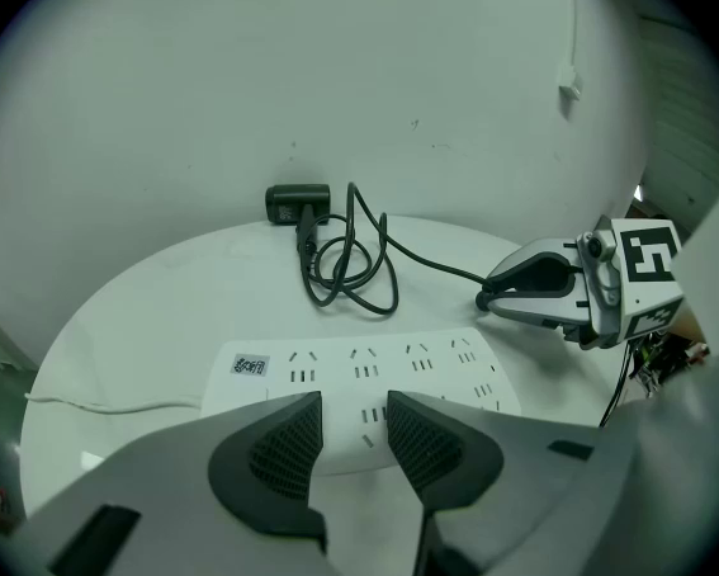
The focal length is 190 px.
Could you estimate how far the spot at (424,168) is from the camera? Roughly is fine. Around 39 cm.
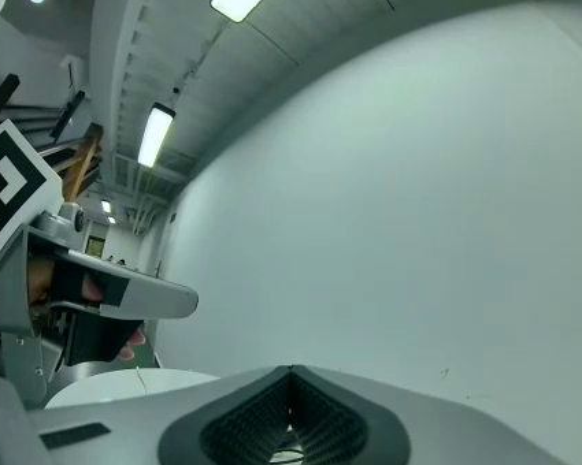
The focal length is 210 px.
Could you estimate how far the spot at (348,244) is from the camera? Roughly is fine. Around 56 cm.
